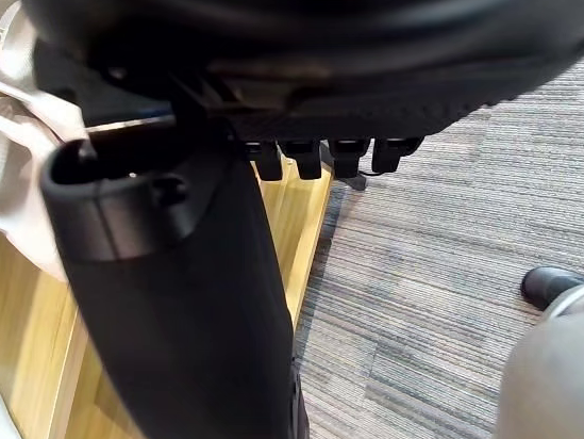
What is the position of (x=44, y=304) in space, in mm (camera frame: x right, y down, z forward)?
(-215, 74, 288)

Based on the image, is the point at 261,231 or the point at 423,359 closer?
the point at 261,231

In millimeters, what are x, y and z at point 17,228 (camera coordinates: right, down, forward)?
(-216, 7, 263)

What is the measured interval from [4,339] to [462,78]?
1.415ft

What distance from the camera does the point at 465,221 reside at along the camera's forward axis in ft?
1.732

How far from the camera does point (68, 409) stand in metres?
0.274

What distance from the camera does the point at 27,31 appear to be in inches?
10.54

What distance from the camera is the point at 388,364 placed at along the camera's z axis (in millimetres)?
558

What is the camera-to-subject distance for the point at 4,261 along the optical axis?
1.122 ft

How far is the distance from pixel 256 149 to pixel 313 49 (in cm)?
5.3

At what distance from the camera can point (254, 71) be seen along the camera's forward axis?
4.9cm

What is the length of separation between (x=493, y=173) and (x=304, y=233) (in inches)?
13.10

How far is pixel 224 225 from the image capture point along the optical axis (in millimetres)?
52

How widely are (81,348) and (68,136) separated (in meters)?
0.171

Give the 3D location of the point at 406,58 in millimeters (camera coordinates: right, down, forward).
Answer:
(16, -23, 45)

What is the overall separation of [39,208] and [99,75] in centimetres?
26.0

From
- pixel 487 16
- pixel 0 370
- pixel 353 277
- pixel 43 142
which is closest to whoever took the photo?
pixel 487 16

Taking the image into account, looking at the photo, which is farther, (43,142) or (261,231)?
(43,142)

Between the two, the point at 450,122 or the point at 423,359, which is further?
the point at 423,359

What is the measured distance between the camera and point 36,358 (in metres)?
0.284

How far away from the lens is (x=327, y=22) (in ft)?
0.138

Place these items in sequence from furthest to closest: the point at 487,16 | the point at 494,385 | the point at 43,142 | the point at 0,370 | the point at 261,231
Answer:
the point at 494,385 → the point at 0,370 → the point at 43,142 → the point at 261,231 → the point at 487,16

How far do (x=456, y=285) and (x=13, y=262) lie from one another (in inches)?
23.17
